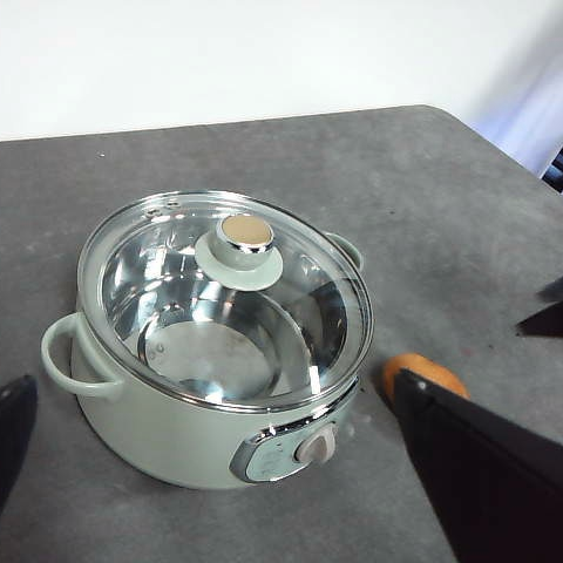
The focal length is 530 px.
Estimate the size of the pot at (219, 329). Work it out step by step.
Physical span ≈ 22.4 cm
Opposite edges: (78, 278), (349, 403)
Span in the image = sqrt((349 - 78)^2 + (403 - 278)^2) = 298 px
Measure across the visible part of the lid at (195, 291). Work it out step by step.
Physical span ≈ 23.3 cm
Opposite edges: (83, 256), (367, 346)
Span in the image = sqrt((367 - 83)^2 + (346 - 256)^2) = 298 px
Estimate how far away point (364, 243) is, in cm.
74.1
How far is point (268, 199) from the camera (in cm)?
77.3
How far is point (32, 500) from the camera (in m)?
0.417
